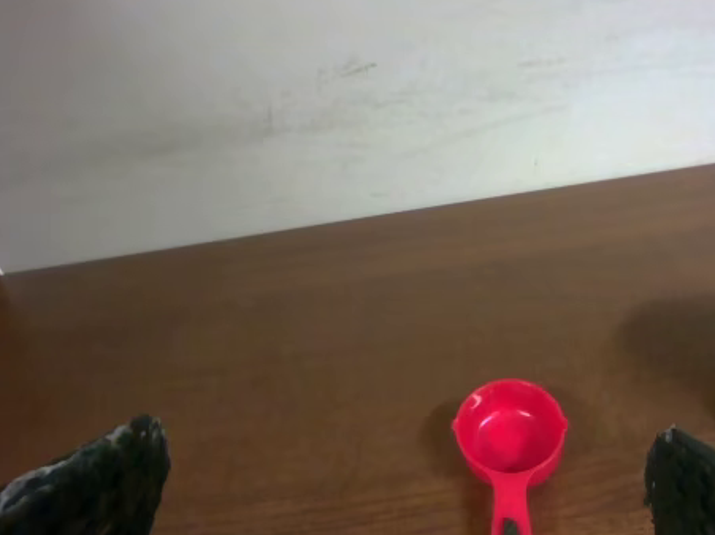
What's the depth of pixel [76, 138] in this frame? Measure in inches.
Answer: Depth: 24.8 in.
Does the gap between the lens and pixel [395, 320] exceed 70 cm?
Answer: no
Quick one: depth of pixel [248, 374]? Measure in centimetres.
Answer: Approximately 40.8 cm.
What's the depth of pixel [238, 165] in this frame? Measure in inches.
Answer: About 24.8 in from the camera.
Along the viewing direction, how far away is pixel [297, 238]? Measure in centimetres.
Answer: That's 62.1 cm.
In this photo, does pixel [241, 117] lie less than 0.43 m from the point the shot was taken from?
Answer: no
